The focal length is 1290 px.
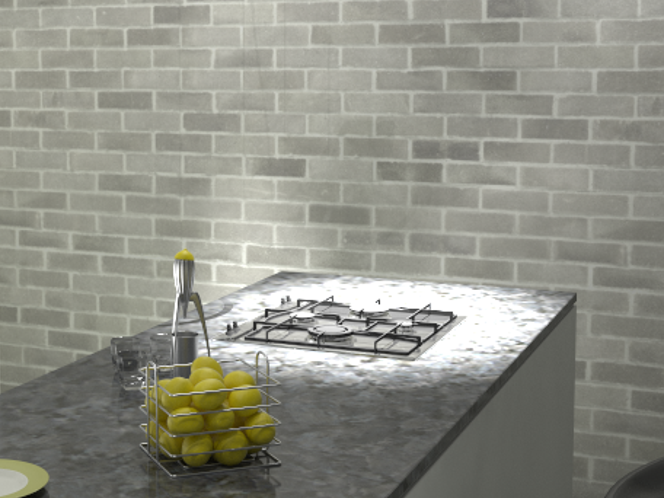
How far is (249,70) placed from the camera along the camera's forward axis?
16.7 feet

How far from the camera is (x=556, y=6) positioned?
4667 mm

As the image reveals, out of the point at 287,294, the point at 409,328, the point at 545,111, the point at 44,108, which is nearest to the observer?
the point at 409,328

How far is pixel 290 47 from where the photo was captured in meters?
5.02

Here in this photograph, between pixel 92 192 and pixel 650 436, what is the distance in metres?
2.39

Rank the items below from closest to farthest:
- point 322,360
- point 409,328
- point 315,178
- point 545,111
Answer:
point 322,360 → point 409,328 → point 545,111 → point 315,178

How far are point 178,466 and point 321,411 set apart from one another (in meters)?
0.43

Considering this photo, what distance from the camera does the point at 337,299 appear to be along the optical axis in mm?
3642

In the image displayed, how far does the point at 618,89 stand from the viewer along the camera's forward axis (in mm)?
4647

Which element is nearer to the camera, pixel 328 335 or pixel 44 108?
pixel 328 335

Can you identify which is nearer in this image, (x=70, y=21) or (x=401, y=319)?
(x=401, y=319)

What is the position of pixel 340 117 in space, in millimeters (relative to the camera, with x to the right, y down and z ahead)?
(30, -508, 4994)

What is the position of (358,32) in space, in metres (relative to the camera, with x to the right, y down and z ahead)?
(0.10, -0.82, 4.92)

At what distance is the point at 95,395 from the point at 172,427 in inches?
20.9

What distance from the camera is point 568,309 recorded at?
12.0 feet

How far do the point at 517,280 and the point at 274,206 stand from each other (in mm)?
986

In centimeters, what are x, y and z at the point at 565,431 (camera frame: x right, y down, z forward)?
(64, 50, 371)

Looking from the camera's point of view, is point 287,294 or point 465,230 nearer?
point 287,294

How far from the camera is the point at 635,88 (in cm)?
463

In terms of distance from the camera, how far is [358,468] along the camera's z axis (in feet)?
7.25

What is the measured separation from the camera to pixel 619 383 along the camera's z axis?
15.7 ft

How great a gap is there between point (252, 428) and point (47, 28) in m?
3.57

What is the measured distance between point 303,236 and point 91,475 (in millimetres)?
3029
